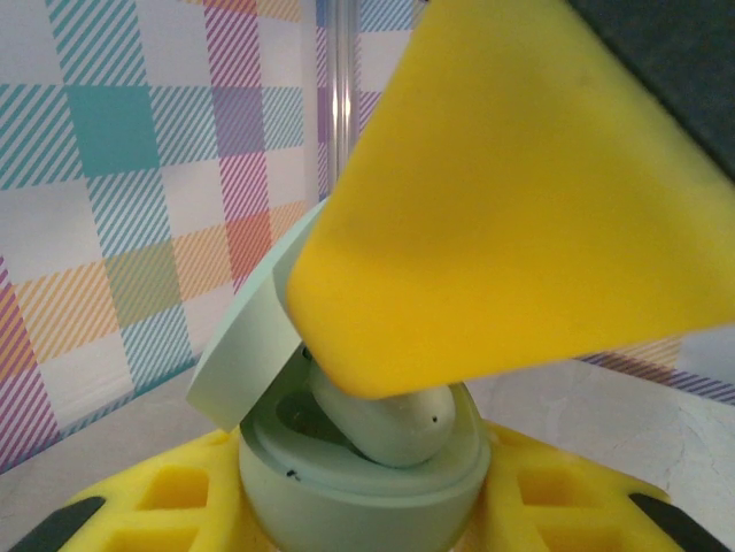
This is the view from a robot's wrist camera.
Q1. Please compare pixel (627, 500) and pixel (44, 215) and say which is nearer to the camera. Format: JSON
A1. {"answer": "pixel (627, 500)"}

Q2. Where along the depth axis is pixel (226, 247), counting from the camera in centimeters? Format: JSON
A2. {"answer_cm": 64.1}

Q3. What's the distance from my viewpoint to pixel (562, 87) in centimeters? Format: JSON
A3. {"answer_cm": 2.8}

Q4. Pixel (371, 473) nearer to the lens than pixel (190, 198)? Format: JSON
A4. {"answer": true}

